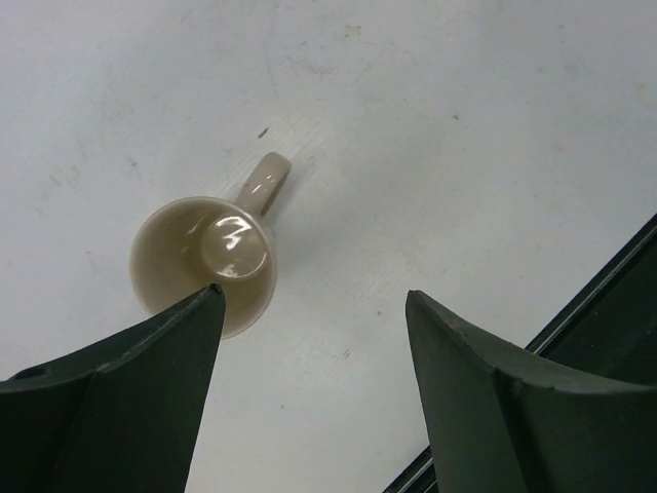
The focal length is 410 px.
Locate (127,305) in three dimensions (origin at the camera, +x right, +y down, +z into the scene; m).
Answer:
(-0.193, 0.053, 0.389)

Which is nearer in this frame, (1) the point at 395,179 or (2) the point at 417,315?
(2) the point at 417,315

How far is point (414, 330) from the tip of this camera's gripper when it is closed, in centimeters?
3.8

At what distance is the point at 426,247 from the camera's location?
1.315 ft

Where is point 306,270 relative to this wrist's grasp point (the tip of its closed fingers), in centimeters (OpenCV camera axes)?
(-1.5, 0.2, 24.7)

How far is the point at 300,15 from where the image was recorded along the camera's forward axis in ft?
1.199

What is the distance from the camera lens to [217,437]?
413 mm

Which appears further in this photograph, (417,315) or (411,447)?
(411,447)

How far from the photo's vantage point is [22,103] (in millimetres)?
360

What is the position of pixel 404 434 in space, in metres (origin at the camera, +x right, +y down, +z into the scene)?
(0.083, 0.195, 0.426)

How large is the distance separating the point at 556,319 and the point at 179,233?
381mm

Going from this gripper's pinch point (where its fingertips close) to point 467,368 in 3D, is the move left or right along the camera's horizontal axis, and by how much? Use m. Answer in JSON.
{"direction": "right", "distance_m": 0.035}

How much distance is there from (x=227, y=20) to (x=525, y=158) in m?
0.311

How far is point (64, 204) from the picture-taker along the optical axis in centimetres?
37.4

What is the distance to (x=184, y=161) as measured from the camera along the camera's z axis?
0.376 m

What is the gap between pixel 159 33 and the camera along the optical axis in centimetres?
36.0

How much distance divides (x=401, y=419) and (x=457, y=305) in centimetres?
13.4

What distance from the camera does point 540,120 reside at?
0.392m

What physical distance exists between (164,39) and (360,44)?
17.8 centimetres

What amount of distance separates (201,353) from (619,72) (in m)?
0.467

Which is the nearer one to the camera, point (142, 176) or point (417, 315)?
point (417, 315)

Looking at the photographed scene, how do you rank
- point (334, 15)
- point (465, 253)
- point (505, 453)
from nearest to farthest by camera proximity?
point (505, 453) < point (334, 15) < point (465, 253)

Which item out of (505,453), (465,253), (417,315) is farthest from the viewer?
(465,253)

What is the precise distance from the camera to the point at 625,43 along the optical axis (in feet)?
1.270

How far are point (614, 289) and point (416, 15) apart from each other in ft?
1.123

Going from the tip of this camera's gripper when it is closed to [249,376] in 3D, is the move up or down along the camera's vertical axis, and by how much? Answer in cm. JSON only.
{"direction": "down", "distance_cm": 10.9}

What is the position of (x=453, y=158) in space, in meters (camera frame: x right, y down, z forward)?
(0.123, -0.090, 0.391)
